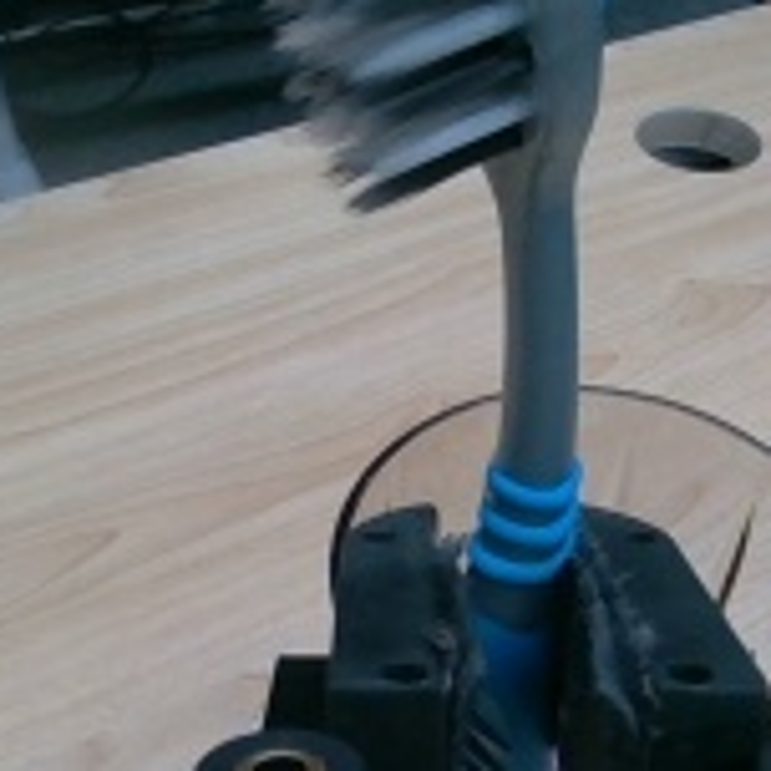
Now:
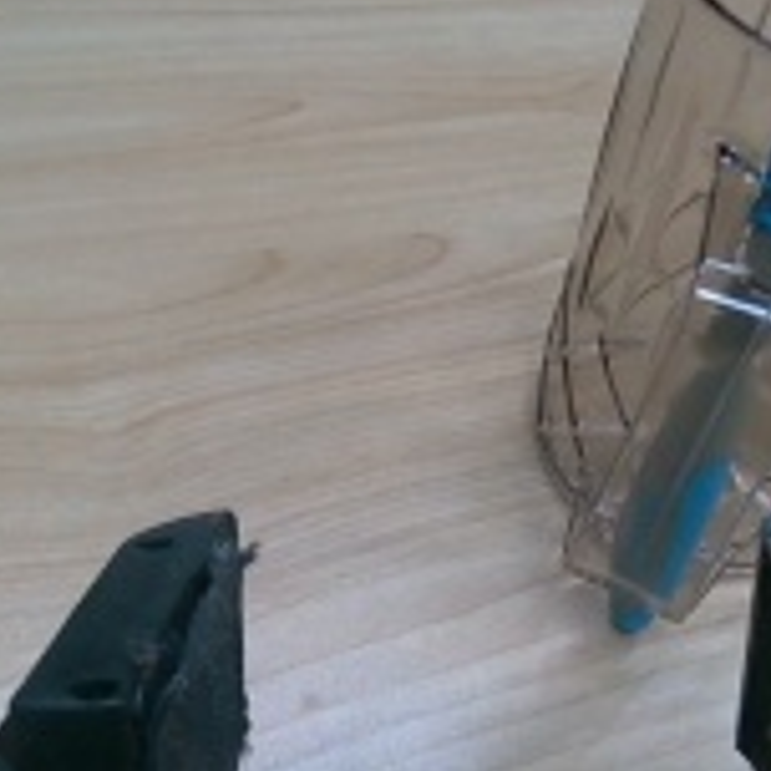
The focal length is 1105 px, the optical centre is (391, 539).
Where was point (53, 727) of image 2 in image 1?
on the gripper
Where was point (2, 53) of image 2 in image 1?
out of view
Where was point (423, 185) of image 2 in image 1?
[245, 607]
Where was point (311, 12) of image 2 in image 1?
[121, 407]
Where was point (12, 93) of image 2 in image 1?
out of view
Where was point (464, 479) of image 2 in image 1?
out of view
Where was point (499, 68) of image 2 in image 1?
[316, 427]
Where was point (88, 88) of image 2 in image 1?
out of view
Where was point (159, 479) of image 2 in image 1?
out of view
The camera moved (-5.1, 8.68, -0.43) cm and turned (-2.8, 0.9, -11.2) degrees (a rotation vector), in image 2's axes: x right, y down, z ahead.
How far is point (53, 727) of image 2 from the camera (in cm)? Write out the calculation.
In image 1: it moves with the camera, so can't triangulate
Depth ≈ 7.1 cm
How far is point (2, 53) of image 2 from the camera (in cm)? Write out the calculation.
In image 1: out of view, so can't triangulate
Depth ≈ 29.1 cm
